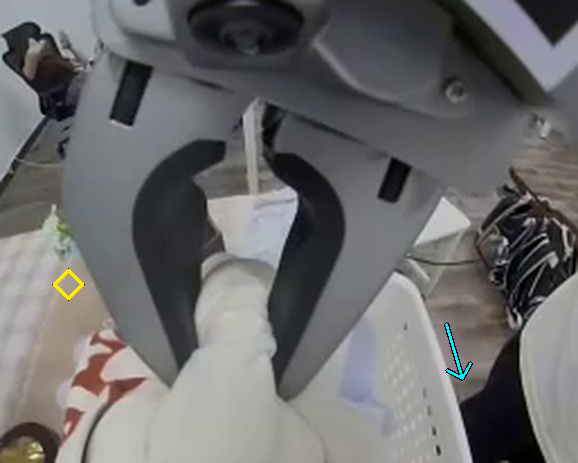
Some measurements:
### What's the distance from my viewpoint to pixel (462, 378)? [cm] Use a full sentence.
From the lens, pixel (462, 378) is about 115.2 cm away.

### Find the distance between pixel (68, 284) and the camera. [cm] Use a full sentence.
The camera is separated from pixel (68, 284) by 64.1 cm.

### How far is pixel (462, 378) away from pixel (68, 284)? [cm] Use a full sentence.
A straight line from pixel (462, 378) to pixel (68, 284) would be 130.2 cm long.

